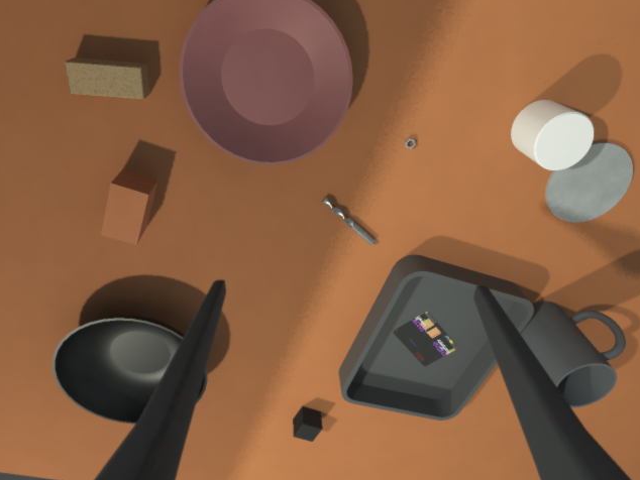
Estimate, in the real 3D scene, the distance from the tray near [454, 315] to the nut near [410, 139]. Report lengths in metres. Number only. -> 0.253
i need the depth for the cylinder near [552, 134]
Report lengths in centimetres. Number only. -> 41.2
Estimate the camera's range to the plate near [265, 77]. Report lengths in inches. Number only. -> 16.3
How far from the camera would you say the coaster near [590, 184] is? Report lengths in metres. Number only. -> 0.495
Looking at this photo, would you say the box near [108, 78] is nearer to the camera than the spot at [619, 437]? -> Yep.
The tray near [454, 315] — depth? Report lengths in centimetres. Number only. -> 58.0
